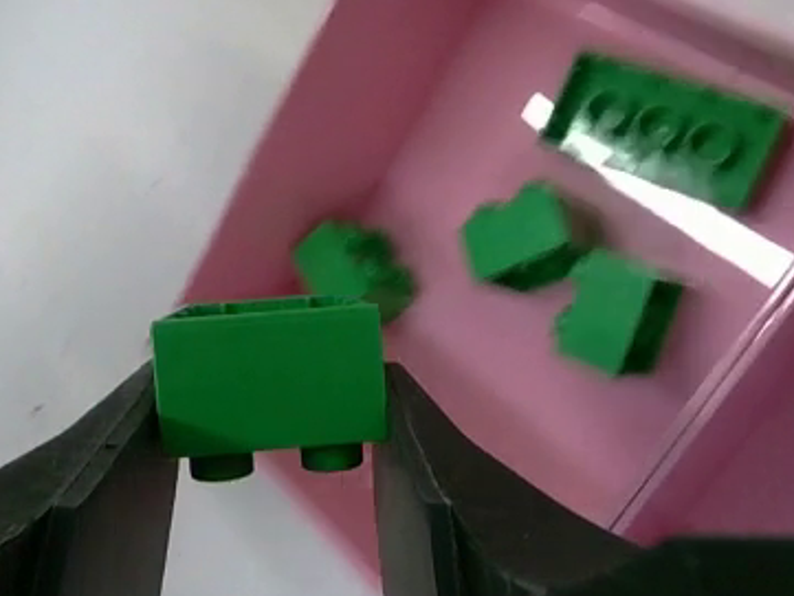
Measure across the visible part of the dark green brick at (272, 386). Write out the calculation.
Actual size ≈ 3.2 cm
Edges: (157, 396), (383, 378)
Size in the image = √((383 - 157)² + (396 - 378)²) = 227 px
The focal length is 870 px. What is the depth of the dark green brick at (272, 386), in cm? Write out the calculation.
Distance from the camera = focal length · actual size / size in the image = 870 · 3.2 / 227 = 12.3 cm
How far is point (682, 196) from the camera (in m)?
0.256
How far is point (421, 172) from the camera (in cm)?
31.4
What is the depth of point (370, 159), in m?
0.311
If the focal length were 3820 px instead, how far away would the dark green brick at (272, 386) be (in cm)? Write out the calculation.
Distance from the camera = focal length · actual size / size in the image = 3820 · 3.2 / 227 = 53.9 cm
